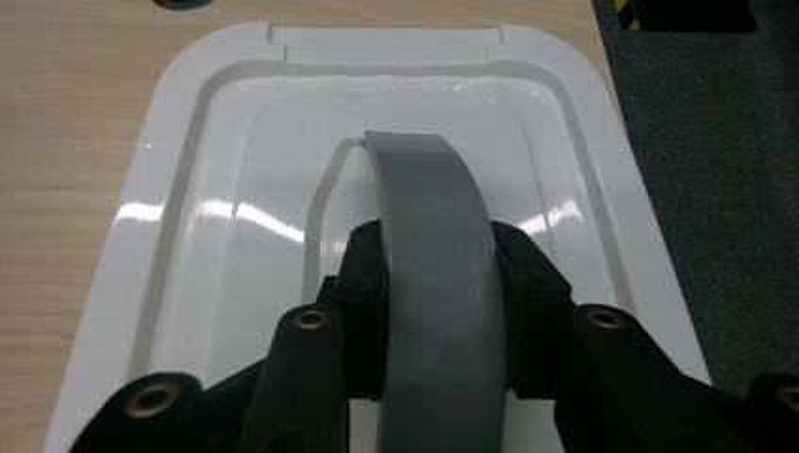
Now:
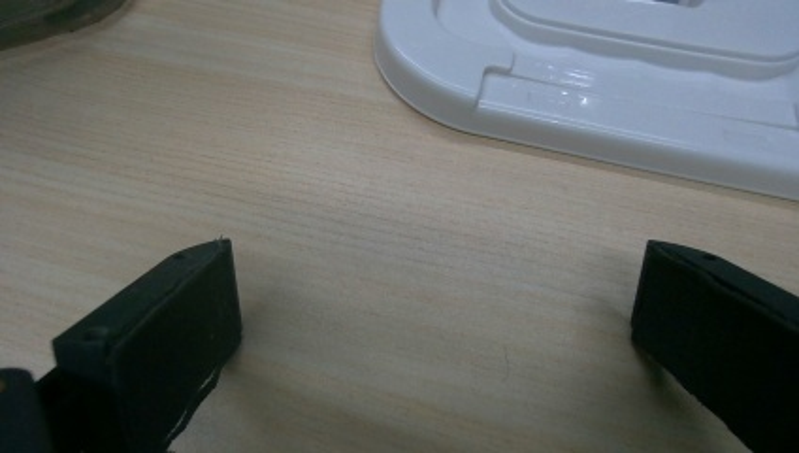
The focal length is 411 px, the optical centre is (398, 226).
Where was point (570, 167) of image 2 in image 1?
out of view
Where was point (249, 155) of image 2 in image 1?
out of view
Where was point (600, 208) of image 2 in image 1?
out of view
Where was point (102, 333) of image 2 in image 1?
on the gripper
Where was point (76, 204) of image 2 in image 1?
out of view
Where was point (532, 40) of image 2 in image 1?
out of view
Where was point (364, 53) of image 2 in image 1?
out of view
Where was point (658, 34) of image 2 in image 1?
out of view
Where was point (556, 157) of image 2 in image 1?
out of view
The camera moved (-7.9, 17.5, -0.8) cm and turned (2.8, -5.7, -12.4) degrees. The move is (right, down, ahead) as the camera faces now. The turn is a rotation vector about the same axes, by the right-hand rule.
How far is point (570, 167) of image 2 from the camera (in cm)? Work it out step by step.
Match in image 1: out of view, so can't triangulate
Depth by eye ~ 11.7 cm
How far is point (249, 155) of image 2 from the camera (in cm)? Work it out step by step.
Match in image 1: out of view, so can't triangulate
Depth by eye ~ 11.9 cm
